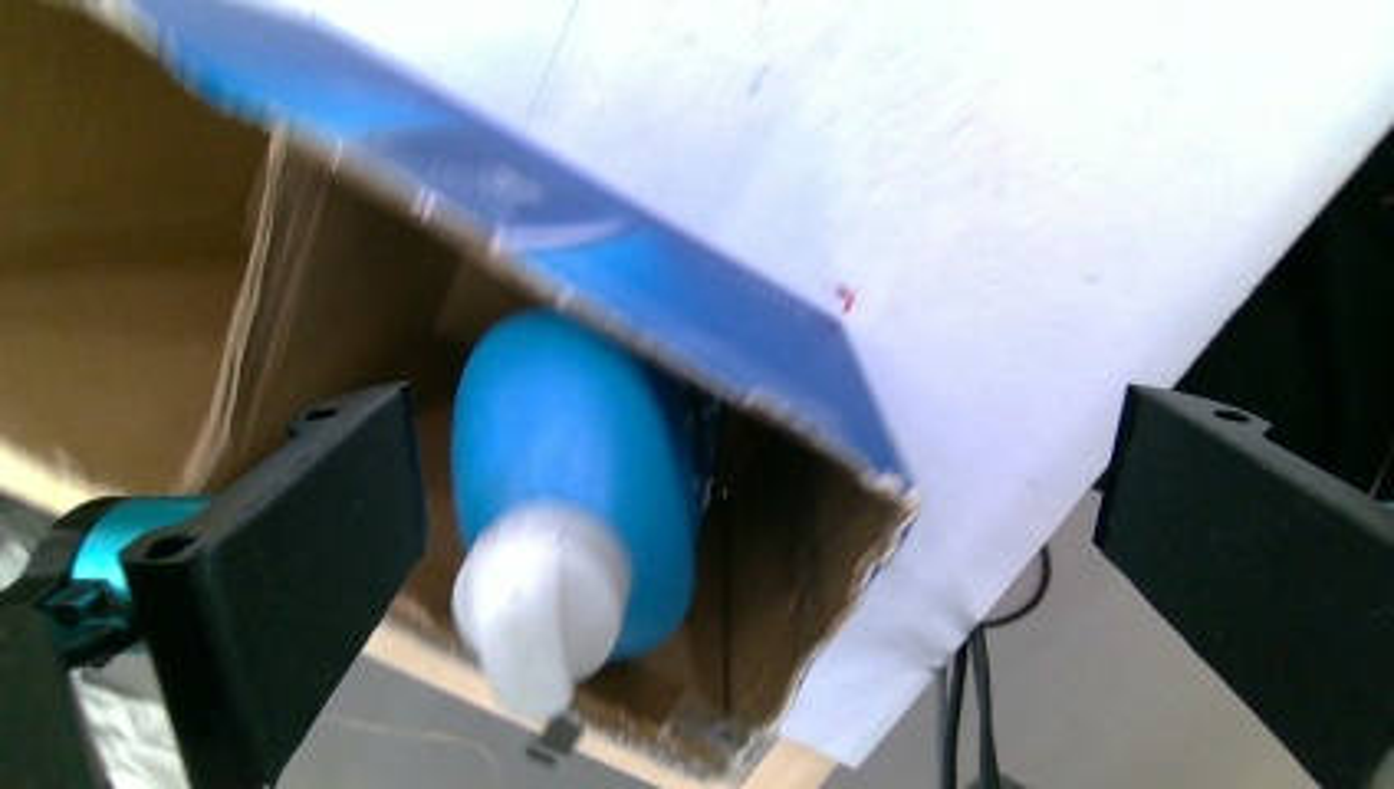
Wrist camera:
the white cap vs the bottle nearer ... white cap
